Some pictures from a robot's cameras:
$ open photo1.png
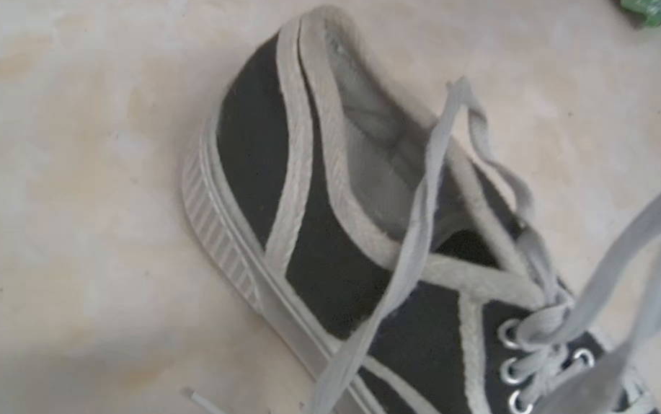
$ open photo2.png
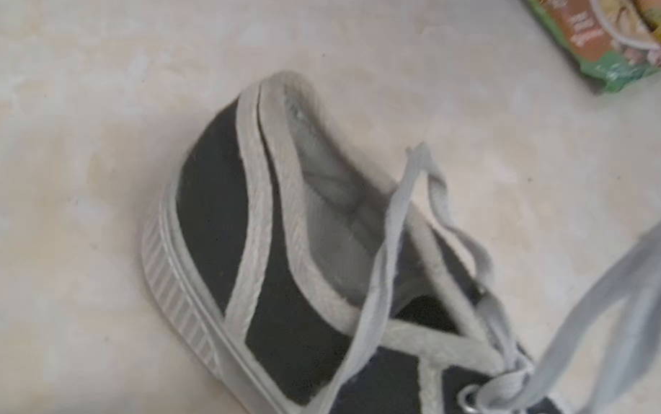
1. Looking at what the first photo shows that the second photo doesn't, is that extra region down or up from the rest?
down
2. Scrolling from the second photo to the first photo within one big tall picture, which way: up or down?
down
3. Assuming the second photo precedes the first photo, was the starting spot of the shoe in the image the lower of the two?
yes
